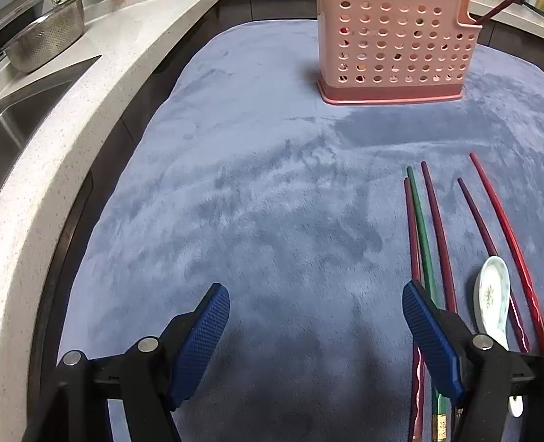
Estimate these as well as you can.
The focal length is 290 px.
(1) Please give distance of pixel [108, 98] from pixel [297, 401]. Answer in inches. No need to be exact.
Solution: 14
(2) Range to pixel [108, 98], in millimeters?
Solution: 291
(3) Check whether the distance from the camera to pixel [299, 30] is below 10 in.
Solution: no
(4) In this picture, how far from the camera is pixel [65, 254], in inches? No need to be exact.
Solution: 9
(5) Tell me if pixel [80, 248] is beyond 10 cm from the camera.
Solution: yes
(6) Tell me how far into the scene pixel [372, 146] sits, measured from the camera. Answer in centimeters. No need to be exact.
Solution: 26
